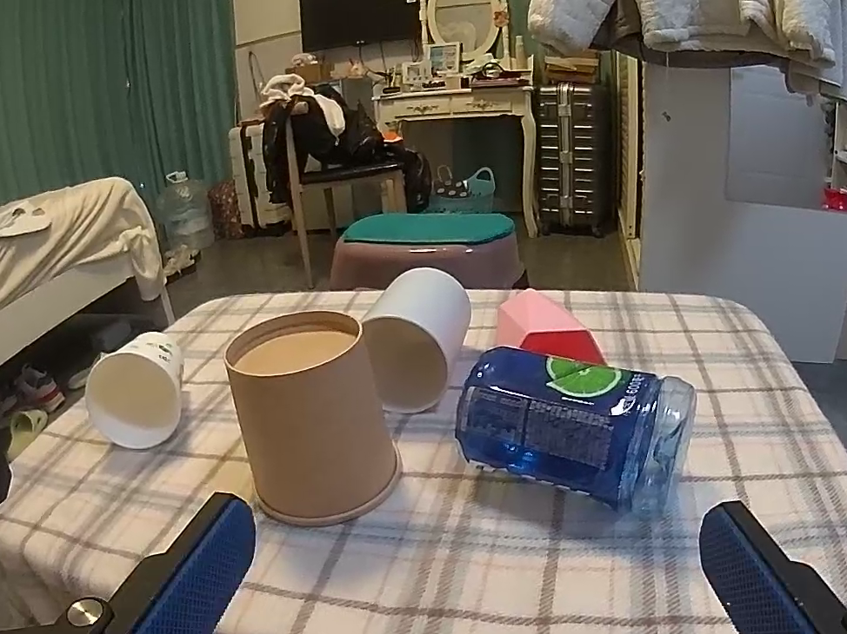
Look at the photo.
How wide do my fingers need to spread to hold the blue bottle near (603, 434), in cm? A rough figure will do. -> Looks like 6 centimeters.
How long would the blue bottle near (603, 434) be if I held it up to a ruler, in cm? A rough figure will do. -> around 11 centimeters
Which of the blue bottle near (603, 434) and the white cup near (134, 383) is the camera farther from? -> the white cup
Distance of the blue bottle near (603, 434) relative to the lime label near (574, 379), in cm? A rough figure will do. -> roughly 4 centimeters
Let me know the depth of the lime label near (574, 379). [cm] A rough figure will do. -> The camera is 25 centimeters from the lime label near (574, 379).
